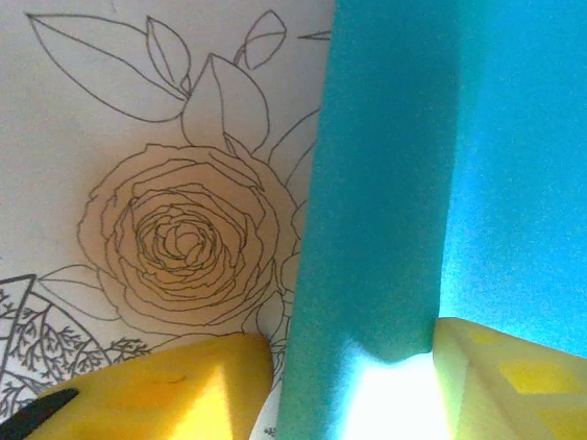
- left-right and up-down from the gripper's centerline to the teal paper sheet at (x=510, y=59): right 0.03 m / up 0.06 m
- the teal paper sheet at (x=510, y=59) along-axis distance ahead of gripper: 0.01 m
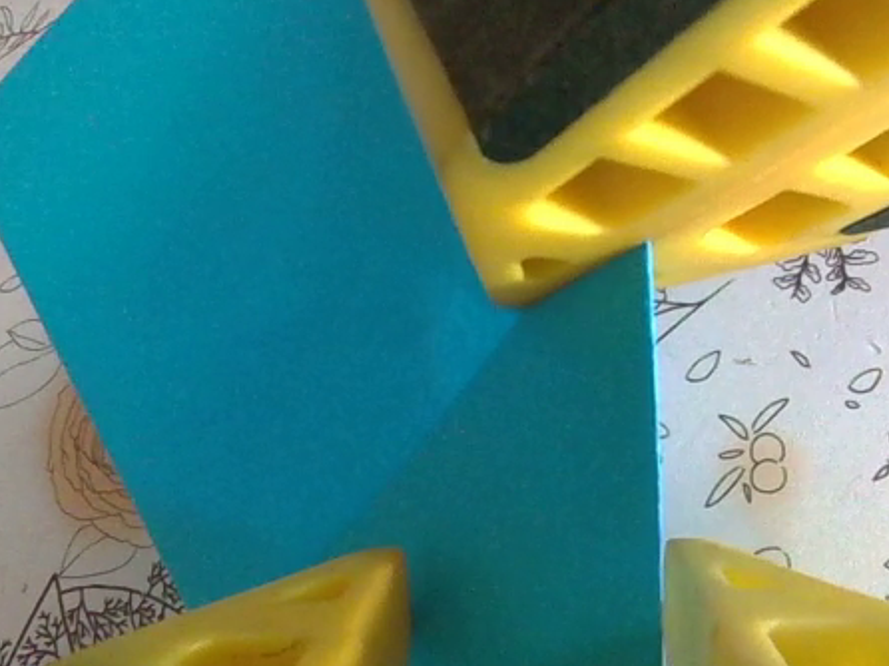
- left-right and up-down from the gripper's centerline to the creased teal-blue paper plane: left 0.03 m / up 0.01 m
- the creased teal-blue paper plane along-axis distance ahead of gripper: 0.03 m
